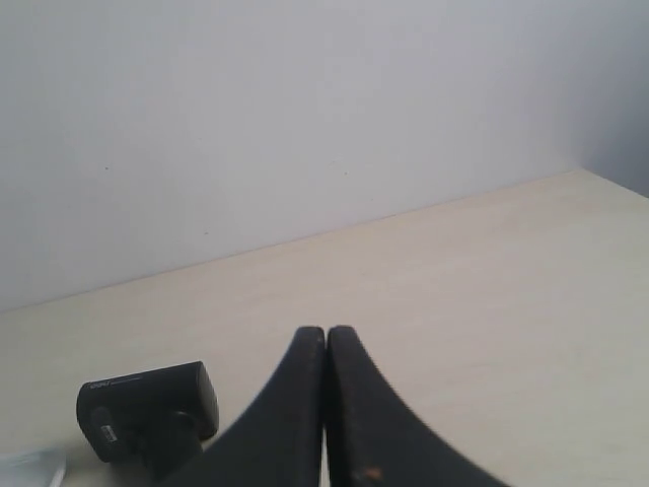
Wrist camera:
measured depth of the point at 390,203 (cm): 67.4
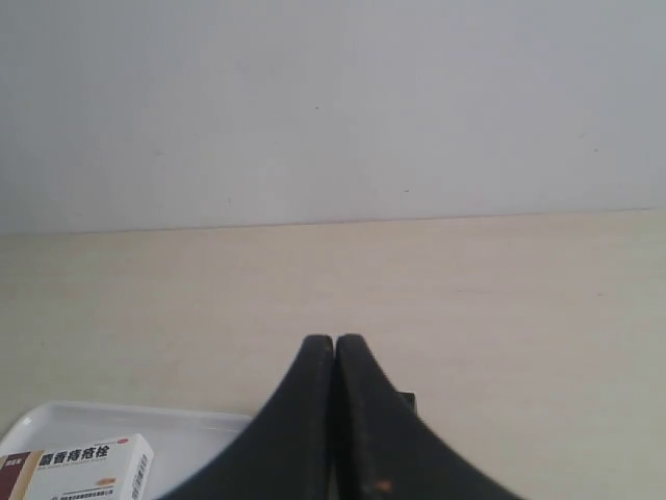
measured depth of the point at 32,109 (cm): 63.9
